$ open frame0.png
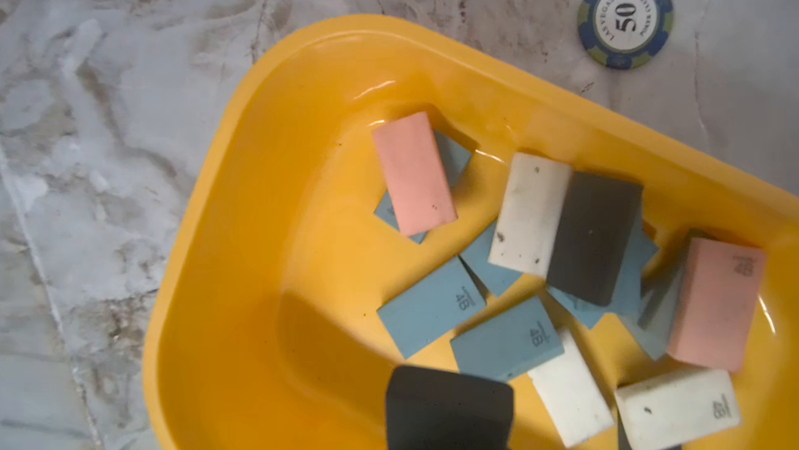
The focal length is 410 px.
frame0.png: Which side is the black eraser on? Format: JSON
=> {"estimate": "right"}
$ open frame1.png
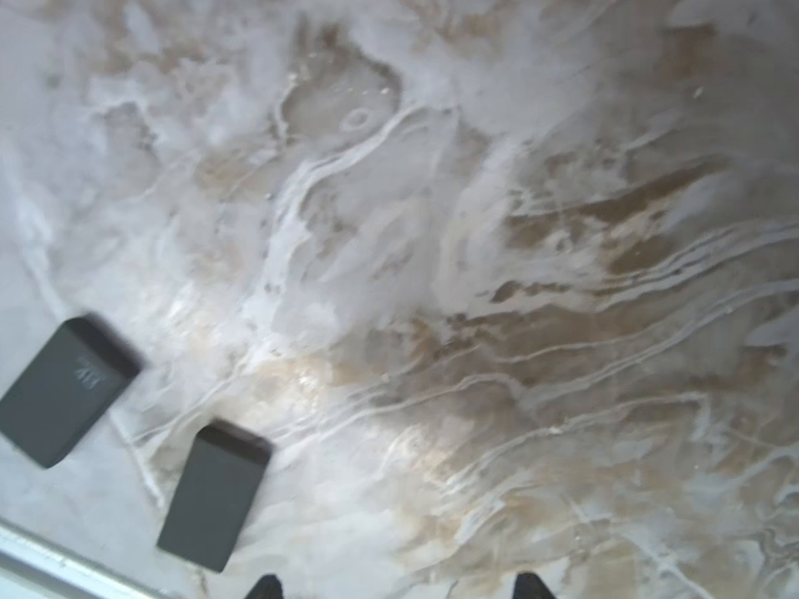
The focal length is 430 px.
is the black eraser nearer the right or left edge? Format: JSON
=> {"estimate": "left"}
